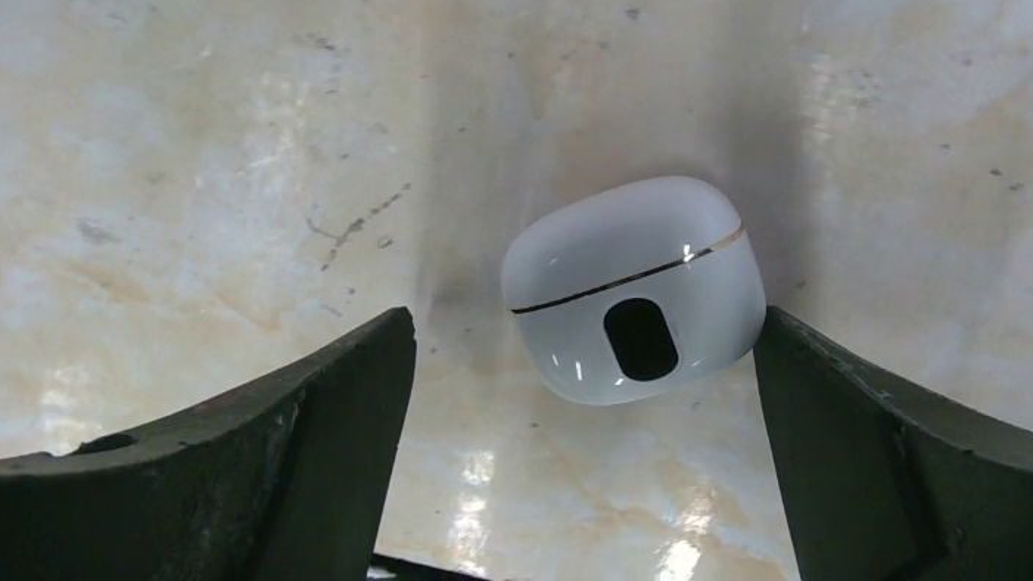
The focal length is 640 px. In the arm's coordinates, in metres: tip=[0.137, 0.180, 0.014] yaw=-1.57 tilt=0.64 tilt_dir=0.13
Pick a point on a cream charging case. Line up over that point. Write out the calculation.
Cream charging case: at (632, 286)
Where the gripper would land: (583, 319)
Gap right in the picture: about 0.012 m
Gap up in the picture: about 0.014 m
Picture right, in the arm's axes = (cos(yaw), sin(yaw)) = (cos(-1.57), sin(-1.57)) = (0.001, -1.000)
Picture up, in the arm's axes = (-sin(yaw), cos(yaw)) = (1.000, 0.001)
Move = gap right * picture right + gap up * picture up = 0.012 * (0.001, -1.000) + 0.014 * (1.000, 0.001) = (0.014, -0.012) m
Target = tip + move = (0.137, 0.180) + (0.014, -0.012) = (0.151, 0.168) m
Distance to move = sqrt(0.014^2 + (-0.012)^2) = 0.018 m
Lined up already (within 0.02 m)? 0.018 < 0.02, so yes
